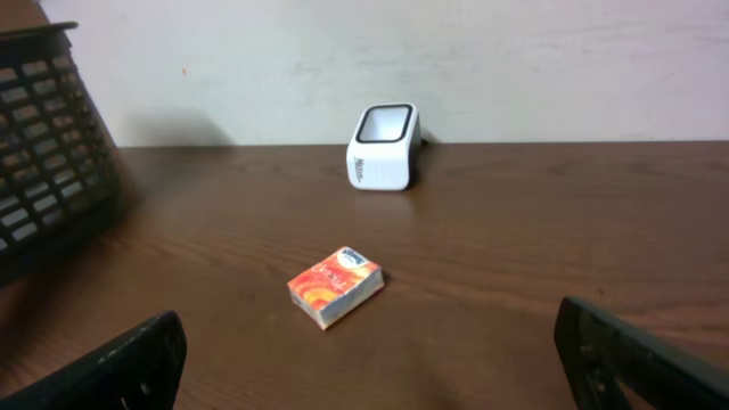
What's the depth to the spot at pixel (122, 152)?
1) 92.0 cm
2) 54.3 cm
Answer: 1) 92.0 cm
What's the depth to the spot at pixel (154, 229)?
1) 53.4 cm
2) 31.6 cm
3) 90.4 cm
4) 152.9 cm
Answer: 1) 53.4 cm
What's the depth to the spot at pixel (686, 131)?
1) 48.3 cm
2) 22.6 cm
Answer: 1) 48.3 cm
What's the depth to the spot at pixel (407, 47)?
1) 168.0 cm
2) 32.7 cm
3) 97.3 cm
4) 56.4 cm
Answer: 4) 56.4 cm
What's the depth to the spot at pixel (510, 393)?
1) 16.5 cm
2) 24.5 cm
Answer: 2) 24.5 cm
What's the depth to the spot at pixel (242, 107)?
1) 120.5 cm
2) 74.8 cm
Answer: 2) 74.8 cm
